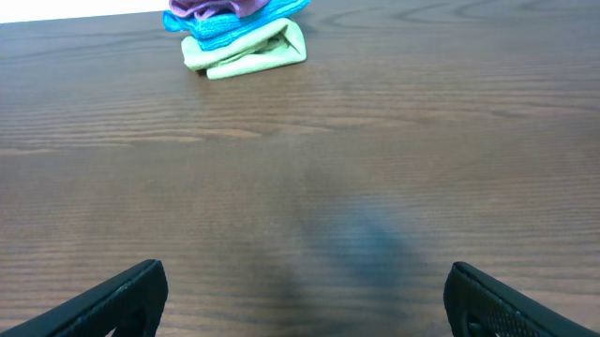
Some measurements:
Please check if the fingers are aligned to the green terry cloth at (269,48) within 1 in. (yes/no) No.
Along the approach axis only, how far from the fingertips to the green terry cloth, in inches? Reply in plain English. Counting only the direction the gripper points, the green terry cloth is ahead of the jaw tips by 13.7 in.
